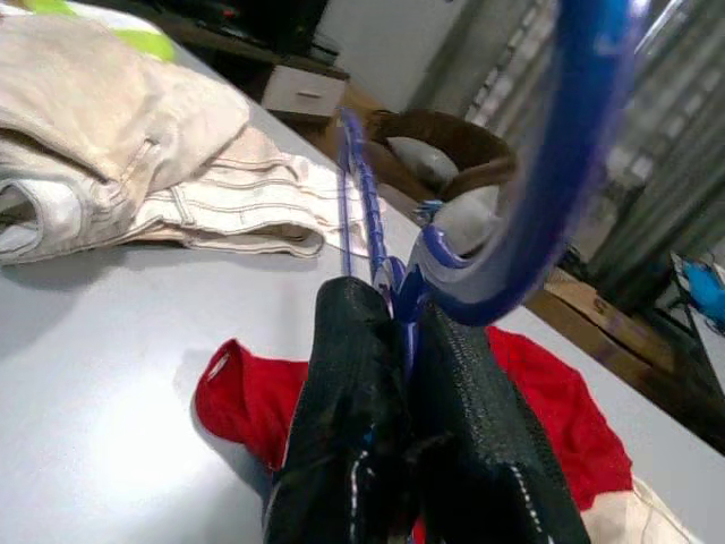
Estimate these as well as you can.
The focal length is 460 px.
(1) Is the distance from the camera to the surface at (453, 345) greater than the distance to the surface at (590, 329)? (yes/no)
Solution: No.
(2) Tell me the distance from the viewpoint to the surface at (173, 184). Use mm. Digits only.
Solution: 452
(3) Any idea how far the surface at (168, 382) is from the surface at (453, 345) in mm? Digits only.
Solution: 276
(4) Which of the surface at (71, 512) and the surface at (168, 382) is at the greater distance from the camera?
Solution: surface at (168, 382)
